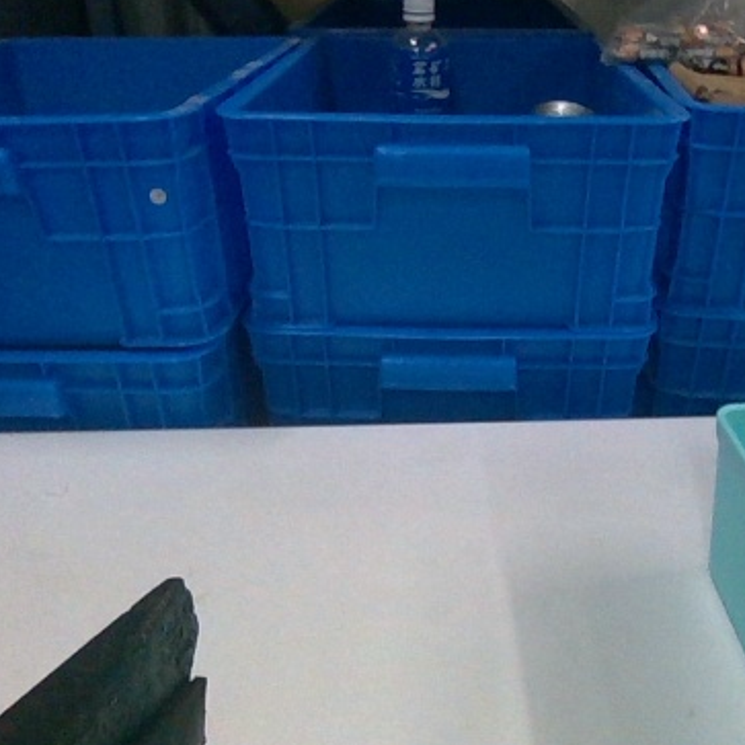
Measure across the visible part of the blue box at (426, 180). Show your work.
Real size ≈ 28.9 cm
Endpoints: (243, 180), (663, 180)
Apparent size = 663 - 243 = 420 px
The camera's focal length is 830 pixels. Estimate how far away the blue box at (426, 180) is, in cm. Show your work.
Depth = focal length · real size / apparent size = 830 · 28.9 / 420 = 57.1 cm
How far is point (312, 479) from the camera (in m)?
0.549
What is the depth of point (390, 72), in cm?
89.7
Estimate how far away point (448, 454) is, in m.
0.574
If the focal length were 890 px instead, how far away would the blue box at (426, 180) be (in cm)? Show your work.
Depth = focal length · real size / apparent size = 890 · 28.9 / 420 = 61.2 cm
